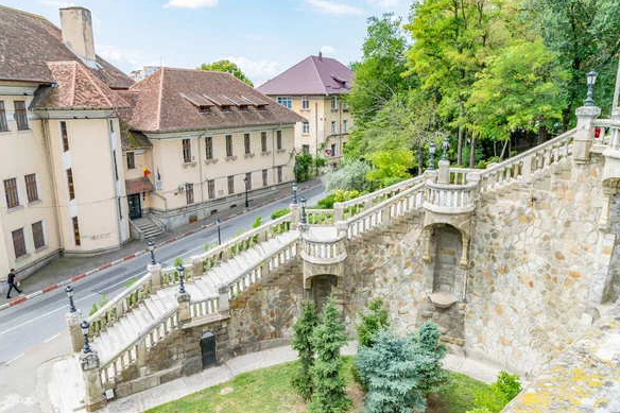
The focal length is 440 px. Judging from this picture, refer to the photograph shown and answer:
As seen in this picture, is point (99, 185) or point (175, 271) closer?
point (175, 271)

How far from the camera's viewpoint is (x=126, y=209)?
35901mm

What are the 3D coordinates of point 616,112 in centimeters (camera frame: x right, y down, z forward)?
(1042, -322, 1497)

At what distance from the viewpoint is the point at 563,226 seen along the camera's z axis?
1721cm

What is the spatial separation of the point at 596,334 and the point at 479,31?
2776 centimetres

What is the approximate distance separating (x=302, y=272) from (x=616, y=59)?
19.2 metres

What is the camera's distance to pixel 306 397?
1696 cm

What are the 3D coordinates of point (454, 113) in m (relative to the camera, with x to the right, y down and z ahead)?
(10.03, -6.47, 30.44)

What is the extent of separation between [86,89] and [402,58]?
27827 millimetres

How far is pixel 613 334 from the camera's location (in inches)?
146

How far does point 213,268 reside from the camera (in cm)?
2217

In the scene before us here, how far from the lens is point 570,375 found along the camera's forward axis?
325 centimetres

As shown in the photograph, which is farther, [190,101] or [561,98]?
[190,101]

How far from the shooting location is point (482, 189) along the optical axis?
18941 millimetres

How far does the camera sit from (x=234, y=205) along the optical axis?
1766 inches

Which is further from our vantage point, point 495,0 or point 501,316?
point 495,0

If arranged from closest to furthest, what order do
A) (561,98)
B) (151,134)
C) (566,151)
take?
(566,151) → (561,98) → (151,134)

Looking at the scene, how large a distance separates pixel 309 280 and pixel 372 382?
6.38m

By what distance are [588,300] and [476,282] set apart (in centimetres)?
442

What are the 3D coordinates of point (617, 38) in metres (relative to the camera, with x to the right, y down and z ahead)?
(15.49, -8.45, 22.17)

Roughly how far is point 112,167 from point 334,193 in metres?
17.2

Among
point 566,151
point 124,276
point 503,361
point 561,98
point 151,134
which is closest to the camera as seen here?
point 566,151

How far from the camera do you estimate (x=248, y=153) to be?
45960 millimetres
